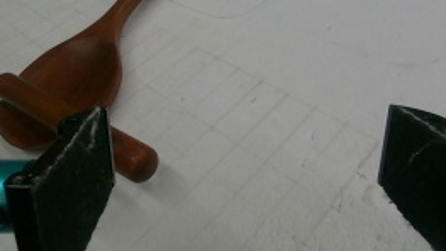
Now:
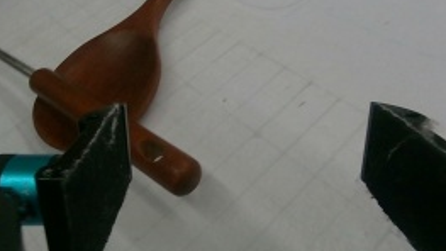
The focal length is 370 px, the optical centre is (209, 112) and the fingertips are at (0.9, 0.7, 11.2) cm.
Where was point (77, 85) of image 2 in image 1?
[41, 88]
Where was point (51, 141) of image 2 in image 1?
[15, 142]
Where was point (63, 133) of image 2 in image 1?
[26, 133]
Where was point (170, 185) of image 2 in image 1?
[128, 172]
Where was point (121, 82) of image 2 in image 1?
[84, 85]
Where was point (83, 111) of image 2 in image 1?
[48, 111]
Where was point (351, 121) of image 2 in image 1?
[298, 113]
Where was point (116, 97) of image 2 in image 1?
[80, 99]
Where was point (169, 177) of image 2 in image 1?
[127, 164]
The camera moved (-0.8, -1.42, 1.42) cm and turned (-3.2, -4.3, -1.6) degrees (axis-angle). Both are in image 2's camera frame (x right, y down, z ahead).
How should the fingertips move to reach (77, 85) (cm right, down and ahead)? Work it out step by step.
In image 1: (41, 88)
Lens distortion: small
Without the rotation = (41, 88) rotated by (3.2, 4.3, 1.6) degrees = (74, 64)
Disparity in y = 64 - 85 = -21 px
Pixels from centre = 64 - 112 = -48 px
Depth = (focal length · move down - pixels from centre · move ahead) / disparity = (370 · (-1.42) - (-48) · 1.42) / (-21) = (-525.4 - (-68.16)) / (-21) = -457.24 / (-21) = 21.8 cm
Right of the camera = (x - centre x) · depth / focal length = (77 - 209) · 21.8 / 370 = -7.8 cm
Down from the camera = (y - centre y) · depth / focal length = (85 - 112) · 21.8 / 370 = -1.6 cm
Offset = (right, down, depth) - fingertips = (-7.8, -1.6, 21.8) - (0.9, 0.7, 11.2) = (-8.7, -2.3, 10.6) cm
Between the fingers? no
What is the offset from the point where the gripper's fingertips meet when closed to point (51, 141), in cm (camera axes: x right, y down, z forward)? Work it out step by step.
In image 1: (15, 142)
Lens distortion: small
Without the rotation = (15, 142) rotated by (3.2, 4.3, 1.6) degrees = (49, 116)
Disparity in y = 116 - 141 = -25 px
Pixels from centre = 116 - 112 = 4 px
Depth = (focal length · move down - pixels from centre · move ahead) / disparity = (370 · (-1.42) - 4 · 1.42) / (-25) = (-525.4 - 5.68) / (-25) = -531.08 / (-25) = 21.2 cm
Right of the camera = (x - centre x) · depth / focal length = (51 - 209) · 21.2 / 370 = -9.1 cm
Down from the camera = (y - centre y) · depth / focal length = (141 - 112) · 21.2 / 370 = 1.7 cm
Offset = (right, down, depth) - fingertips = (-9.1, 1.7, 21.2) - (0.9, 0.7, 11.2) = (-10.0, 1.0, 10.0) cm
Between the fingers? no
